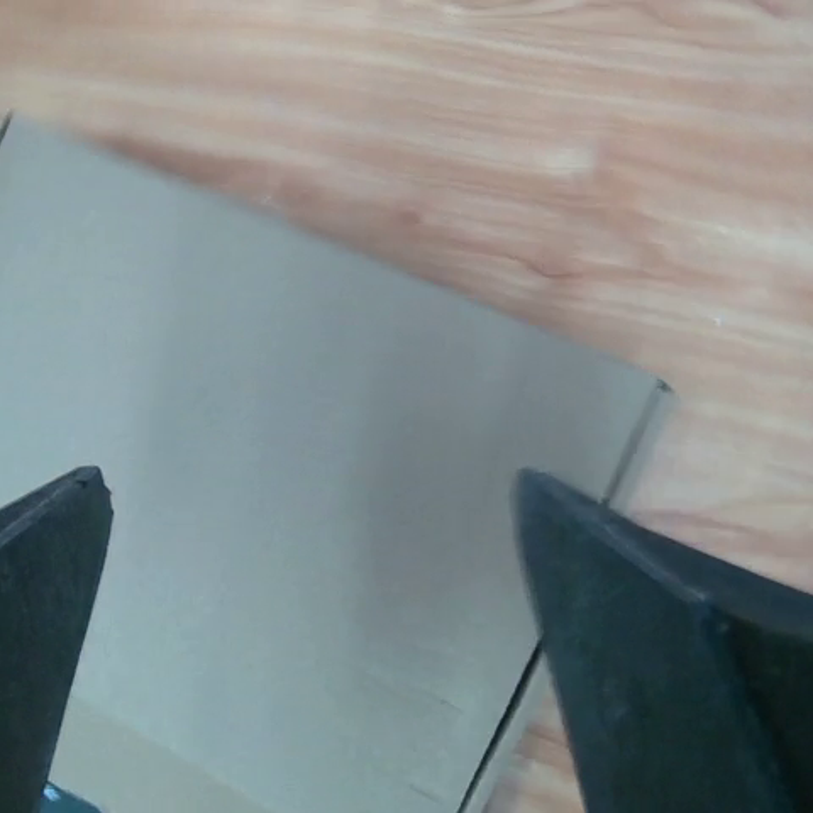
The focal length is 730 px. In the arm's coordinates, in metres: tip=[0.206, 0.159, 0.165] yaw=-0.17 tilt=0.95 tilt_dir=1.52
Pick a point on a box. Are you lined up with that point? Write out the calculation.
Box: pixel (307, 407)
Going straight down, the gripper lands at: (350, 473)
Error right in the picture: about -0.015 m
Error up in the picture: about 0.022 m
Picture right, in the arm's axes = (cos(yaw), sin(yaw)) = (cos(-0.17), sin(-0.17)) = (0.986, -0.169)
Picture up, in the arm's axes = (-sin(yaw), cos(yaw)) = (0.169, 0.986)
Move = error right * picture right + error up * picture up = -0.015 * (0.986, -0.169) + 0.022 * (0.169, 0.986) = (-0.011, 0.024) m
Goal = tip + move = (0.206, 0.159) + (-0.011, 0.024) = (0.195, 0.183) m
Length of the move = sqrt((-0.011)^2 + 0.024^2) = 0.026 m
Lined up (within 0.02 m)? 0.026 >= 0.02, so no
